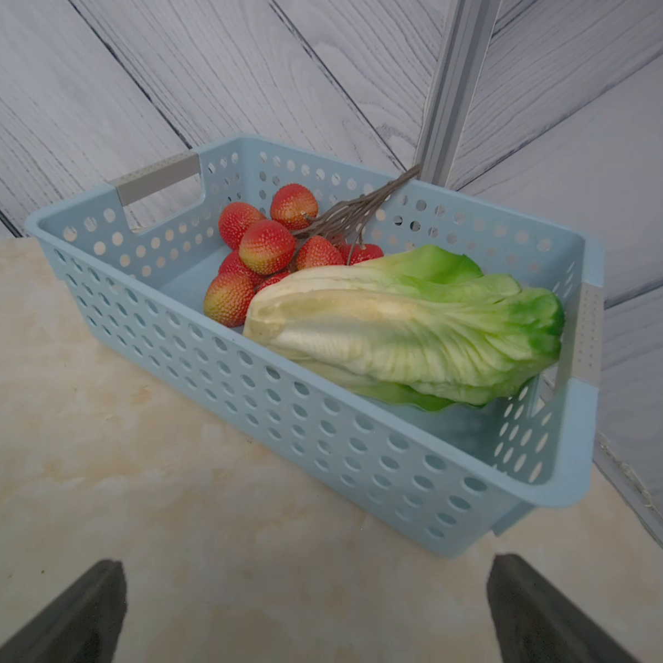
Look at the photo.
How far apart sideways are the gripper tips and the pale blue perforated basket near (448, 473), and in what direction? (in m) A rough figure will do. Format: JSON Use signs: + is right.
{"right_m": 0.05}

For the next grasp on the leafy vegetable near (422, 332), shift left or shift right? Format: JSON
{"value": "right"}

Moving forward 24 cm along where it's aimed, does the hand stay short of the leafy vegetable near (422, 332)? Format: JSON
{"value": false}

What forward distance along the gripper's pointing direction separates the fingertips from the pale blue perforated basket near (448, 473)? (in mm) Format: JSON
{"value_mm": 38}

